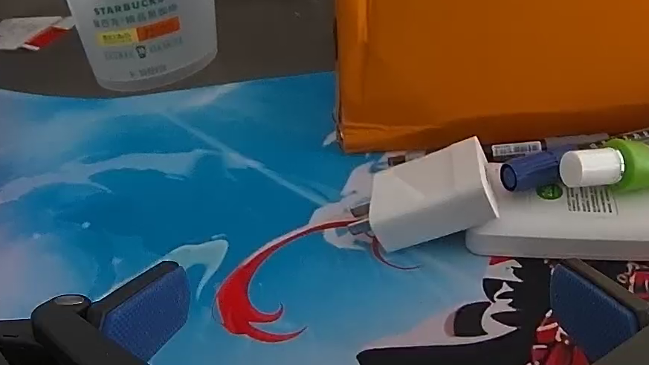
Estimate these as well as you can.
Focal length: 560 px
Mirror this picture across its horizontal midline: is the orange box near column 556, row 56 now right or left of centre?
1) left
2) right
2)
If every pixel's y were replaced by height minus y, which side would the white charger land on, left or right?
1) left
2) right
2)
